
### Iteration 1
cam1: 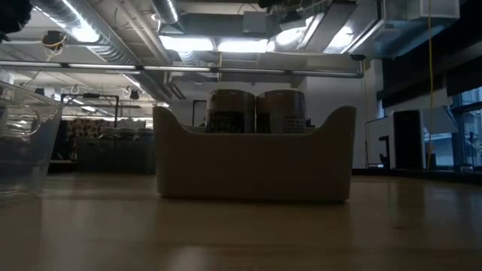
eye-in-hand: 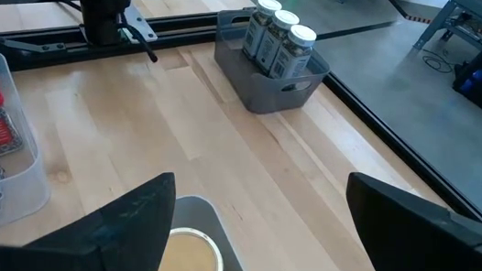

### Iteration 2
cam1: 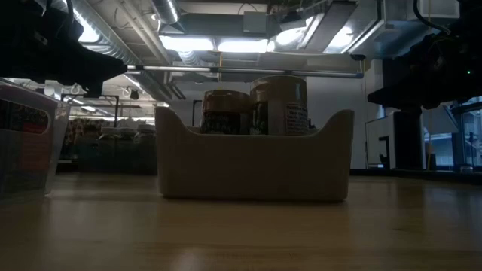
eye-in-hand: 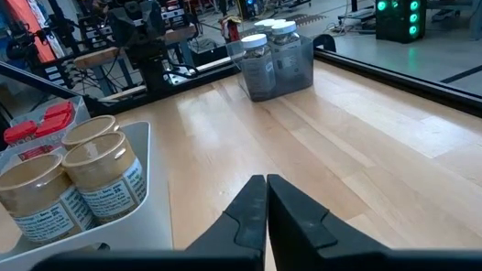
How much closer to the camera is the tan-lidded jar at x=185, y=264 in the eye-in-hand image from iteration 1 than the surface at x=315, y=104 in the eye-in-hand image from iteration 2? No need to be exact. 27 centimeters
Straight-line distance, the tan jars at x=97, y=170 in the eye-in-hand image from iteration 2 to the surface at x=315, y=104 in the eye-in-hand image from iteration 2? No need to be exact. ~34 centimeters
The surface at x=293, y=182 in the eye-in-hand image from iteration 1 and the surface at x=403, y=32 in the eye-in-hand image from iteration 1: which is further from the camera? the surface at x=403, y=32 in the eye-in-hand image from iteration 1
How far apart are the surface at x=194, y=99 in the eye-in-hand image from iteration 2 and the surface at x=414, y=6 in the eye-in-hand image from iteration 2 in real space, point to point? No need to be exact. ~340 centimeters
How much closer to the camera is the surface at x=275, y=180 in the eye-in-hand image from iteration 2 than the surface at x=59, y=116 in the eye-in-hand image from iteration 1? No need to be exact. 31 centimeters
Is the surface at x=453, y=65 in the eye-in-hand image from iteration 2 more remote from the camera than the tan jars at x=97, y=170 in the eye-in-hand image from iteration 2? yes
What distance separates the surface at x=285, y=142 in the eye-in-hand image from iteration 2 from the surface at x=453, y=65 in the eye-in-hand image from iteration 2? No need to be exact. ~279 centimeters
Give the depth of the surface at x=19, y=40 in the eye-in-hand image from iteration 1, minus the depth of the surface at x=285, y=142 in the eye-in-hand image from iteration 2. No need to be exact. 7 centimeters
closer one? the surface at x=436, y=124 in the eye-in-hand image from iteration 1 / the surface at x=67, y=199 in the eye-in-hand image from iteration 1 the surface at x=67, y=199 in the eye-in-hand image from iteration 1
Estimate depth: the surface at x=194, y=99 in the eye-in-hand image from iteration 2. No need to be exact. ~63 centimeters
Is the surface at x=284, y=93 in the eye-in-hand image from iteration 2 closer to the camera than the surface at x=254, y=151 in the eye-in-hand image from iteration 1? no
